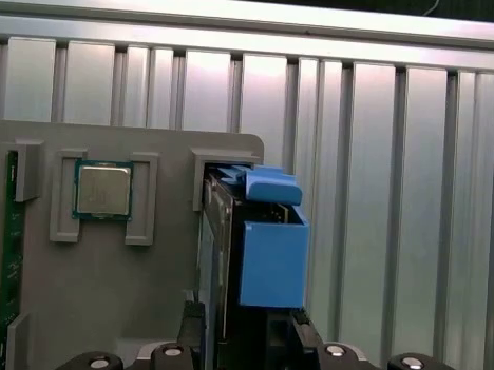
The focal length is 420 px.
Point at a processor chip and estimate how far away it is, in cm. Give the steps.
Position in the image: (101, 181)
Edges: (101, 218), (103, 161)
Apparent size = sqrt((103 - 101)**2 + (218 - 161)**2) = 57 px
Physical size ~ 3.6 cm
Distance from the camera = focal length * physical size / apparent size = 420 * 3.6 / 57 = 26.5 cm
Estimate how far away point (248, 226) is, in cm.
12.6
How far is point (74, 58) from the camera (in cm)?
27.8
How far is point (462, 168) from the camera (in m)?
0.301
